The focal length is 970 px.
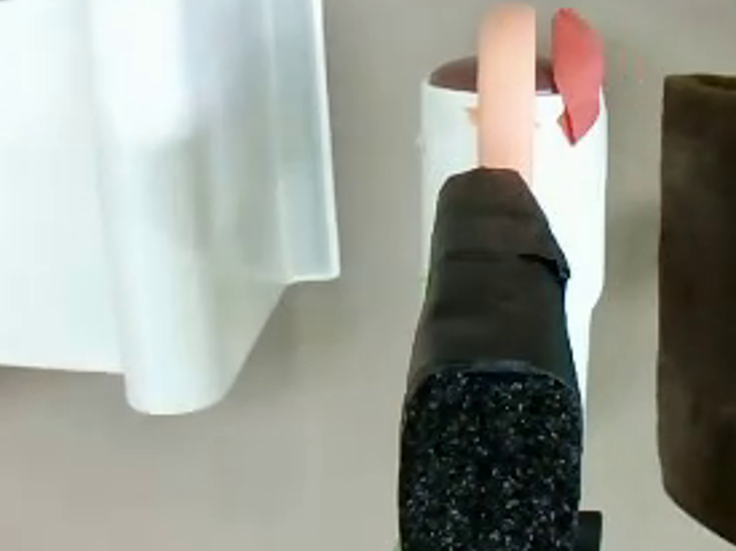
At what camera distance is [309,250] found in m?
0.341

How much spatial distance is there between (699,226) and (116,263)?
0.199m

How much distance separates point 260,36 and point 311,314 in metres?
0.107

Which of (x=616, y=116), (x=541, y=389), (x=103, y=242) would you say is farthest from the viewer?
(x=616, y=116)

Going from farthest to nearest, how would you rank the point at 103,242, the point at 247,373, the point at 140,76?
1. the point at 247,373
2. the point at 103,242
3. the point at 140,76

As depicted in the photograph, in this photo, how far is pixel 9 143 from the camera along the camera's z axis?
246 millimetres

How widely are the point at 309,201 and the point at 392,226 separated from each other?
41 millimetres

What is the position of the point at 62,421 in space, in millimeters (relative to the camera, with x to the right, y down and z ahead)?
(-102, 49, 313)

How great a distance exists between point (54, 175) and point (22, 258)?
2.7 centimetres

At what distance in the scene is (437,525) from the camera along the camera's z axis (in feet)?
0.315

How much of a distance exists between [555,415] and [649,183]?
0.359 m

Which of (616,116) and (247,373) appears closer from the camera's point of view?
(247,373)

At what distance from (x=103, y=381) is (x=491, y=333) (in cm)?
24.2

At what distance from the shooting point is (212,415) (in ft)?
1.120

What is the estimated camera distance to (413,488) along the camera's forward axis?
0.096m

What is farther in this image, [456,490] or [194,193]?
[194,193]

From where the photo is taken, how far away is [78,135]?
238 mm

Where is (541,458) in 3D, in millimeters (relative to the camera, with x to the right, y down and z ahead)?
(17, 18, 94)

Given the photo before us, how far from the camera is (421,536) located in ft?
0.317

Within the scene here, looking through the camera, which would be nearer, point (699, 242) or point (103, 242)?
point (103, 242)

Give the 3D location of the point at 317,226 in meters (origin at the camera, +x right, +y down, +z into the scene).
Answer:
(-0.018, -0.017, 0.340)

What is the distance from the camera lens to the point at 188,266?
230 millimetres

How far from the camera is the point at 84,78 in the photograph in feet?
0.765
